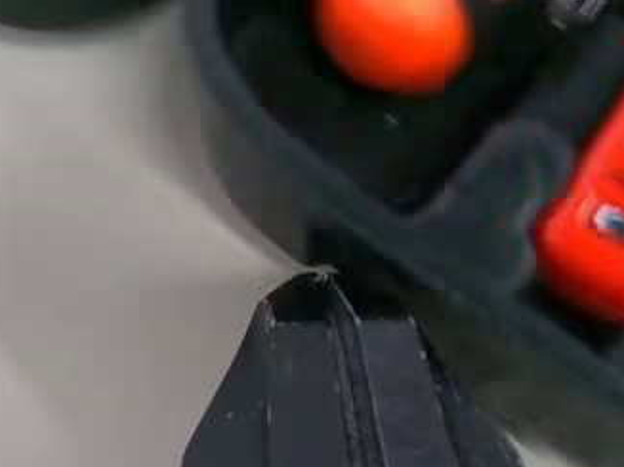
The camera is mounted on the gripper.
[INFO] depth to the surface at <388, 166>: 0.111 m.
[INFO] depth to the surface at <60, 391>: 0.099 m.
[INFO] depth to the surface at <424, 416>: 0.065 m.
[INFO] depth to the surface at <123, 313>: 0.104 m.
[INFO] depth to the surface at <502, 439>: 0.068 m.
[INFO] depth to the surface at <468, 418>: 0.069 m.
